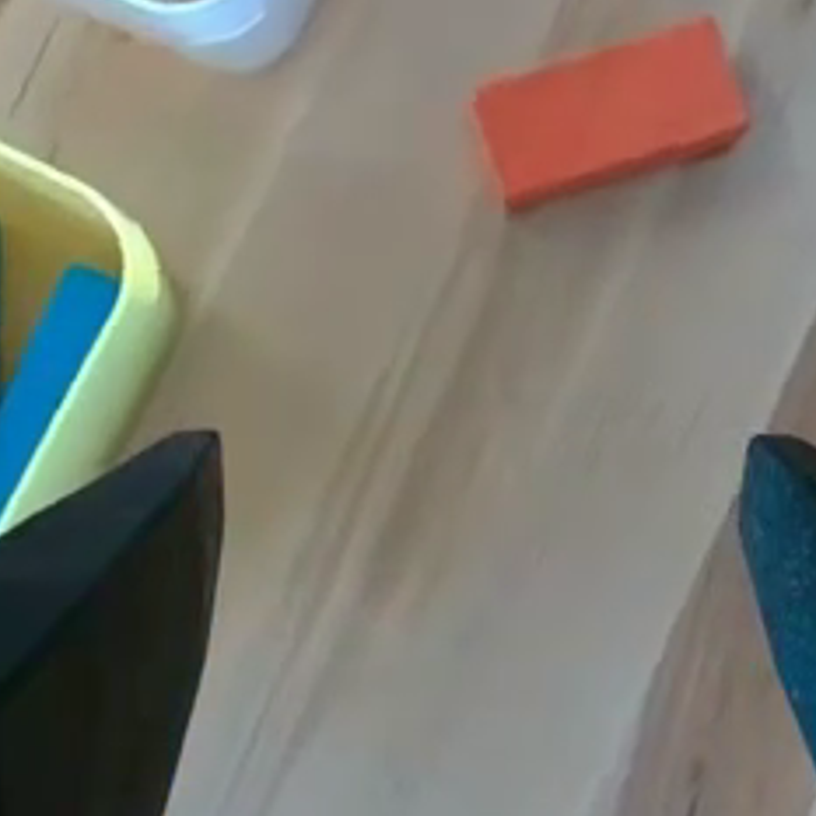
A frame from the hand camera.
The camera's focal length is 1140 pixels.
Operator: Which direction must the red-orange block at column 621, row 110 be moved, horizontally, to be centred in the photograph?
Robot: left
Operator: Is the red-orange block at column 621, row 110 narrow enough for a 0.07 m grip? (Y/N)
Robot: Y
